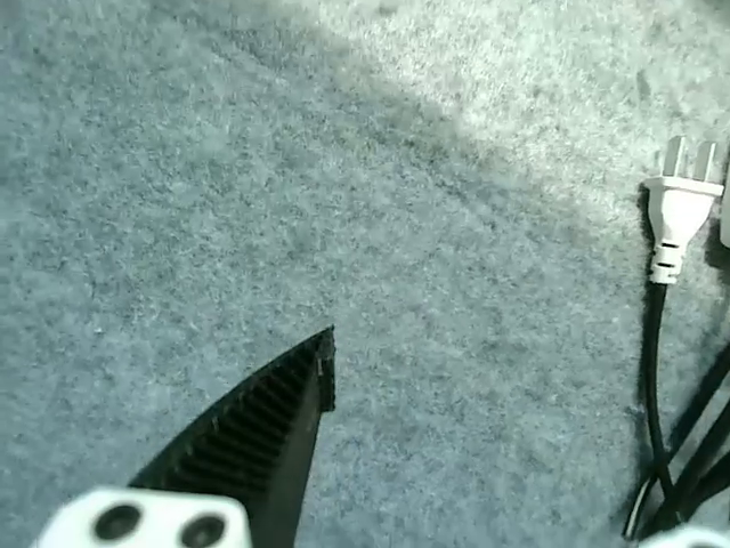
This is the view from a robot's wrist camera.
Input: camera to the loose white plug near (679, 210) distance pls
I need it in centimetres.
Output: 18.2
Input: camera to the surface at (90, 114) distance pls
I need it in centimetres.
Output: 16.7
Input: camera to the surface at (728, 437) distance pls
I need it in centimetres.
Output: 17.9
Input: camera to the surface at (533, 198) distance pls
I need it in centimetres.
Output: 18.7
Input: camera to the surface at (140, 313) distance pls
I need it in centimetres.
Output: 17.1
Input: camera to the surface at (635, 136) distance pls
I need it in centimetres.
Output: 19.1
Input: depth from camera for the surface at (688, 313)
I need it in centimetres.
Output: 19.5
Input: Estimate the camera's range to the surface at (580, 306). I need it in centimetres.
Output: 18.9
